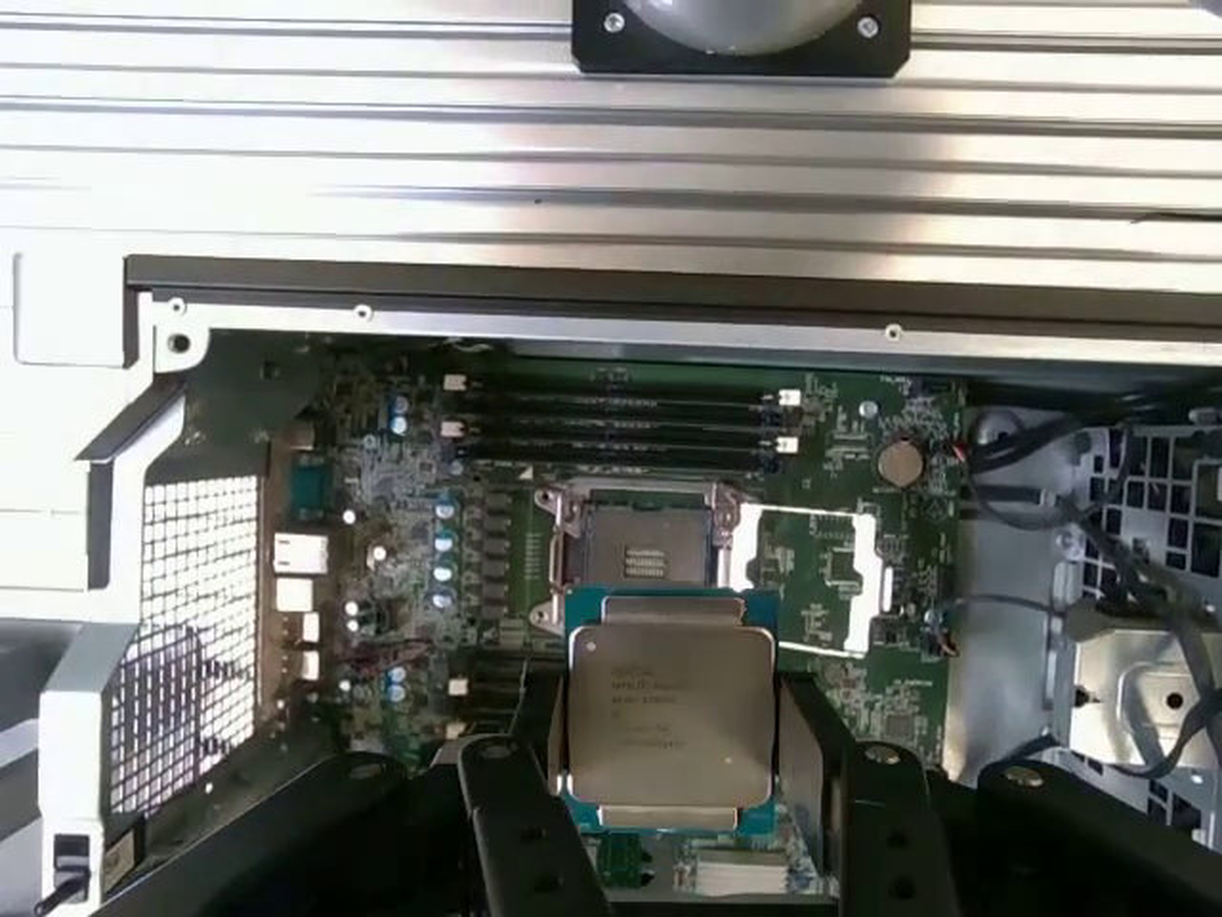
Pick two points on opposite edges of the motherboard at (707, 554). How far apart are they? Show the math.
Real size ≈ 28.5 cm
Opposite edges: (333, 554), (953, 554)
Apparent size = 953 - 333 = 620 px
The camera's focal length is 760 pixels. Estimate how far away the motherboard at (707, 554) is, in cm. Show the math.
Distance = focal length * real size / apparent size = 760 * 28.5 / 620 = 34.9 cm
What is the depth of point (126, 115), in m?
0.194
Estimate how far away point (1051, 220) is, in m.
0.190
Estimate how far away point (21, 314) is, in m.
0.200
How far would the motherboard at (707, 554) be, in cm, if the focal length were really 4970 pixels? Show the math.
Distance = focal length * real size / apparent size = 4970 * 28.5 / 620 = 228.5 cm
